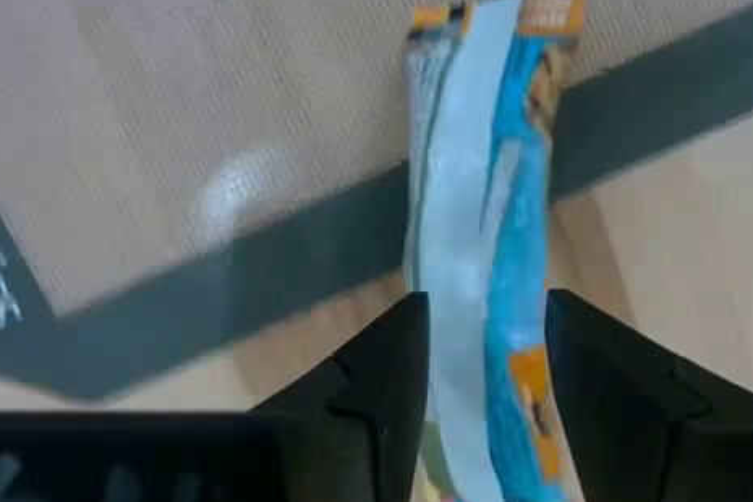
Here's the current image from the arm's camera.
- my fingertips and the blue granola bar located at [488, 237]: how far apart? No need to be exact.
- The separation between the fingertips and the blue granola bar located at [488, 237] measures 2 cm.
